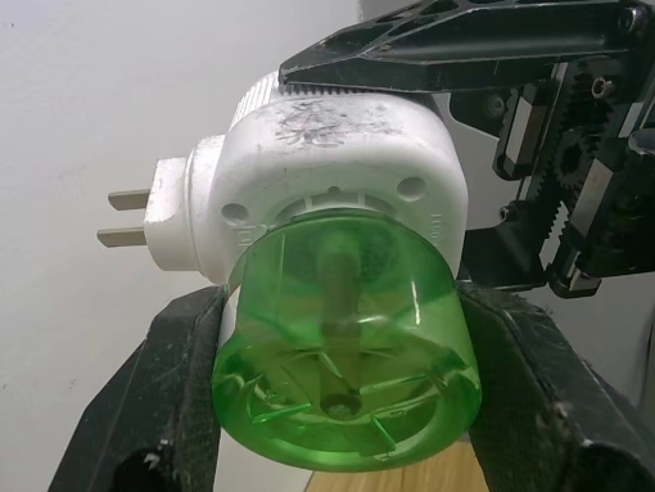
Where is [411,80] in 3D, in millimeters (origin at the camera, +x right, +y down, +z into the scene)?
(15, -30, 95)

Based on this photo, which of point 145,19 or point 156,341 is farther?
point 145,19

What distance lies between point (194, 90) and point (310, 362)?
27.6 cm

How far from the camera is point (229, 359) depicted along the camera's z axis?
7.1cm

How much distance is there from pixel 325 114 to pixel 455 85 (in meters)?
0.03

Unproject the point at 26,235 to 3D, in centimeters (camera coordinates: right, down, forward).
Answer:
(-12.0, -0.4, 19.3)

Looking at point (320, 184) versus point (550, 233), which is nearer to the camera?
point (320, 184)

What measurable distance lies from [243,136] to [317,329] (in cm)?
3.7

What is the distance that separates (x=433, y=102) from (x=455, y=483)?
1.628 feet

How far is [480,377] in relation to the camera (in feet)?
0.26

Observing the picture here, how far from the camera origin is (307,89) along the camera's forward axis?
9.6 cm

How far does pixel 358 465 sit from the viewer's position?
0.08 meters

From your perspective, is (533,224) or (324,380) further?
(533,224)

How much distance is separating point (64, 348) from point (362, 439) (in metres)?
0.18

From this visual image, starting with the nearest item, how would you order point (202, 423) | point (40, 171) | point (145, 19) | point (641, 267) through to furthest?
point (202, 423), point (641, 267), point (40, 171), point (145, 19)

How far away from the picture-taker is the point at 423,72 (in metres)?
0.09

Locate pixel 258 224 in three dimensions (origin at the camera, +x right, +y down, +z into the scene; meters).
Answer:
(-0.013, -0.004, 0.092)

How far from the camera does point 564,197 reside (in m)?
0.14

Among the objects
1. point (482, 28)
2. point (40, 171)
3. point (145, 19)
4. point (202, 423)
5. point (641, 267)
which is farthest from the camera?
point (145, 19)

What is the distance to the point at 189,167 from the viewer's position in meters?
0.10

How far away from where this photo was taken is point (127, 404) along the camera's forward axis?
0.06 m

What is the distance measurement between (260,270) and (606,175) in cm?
8.1

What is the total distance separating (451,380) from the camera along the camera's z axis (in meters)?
0.07
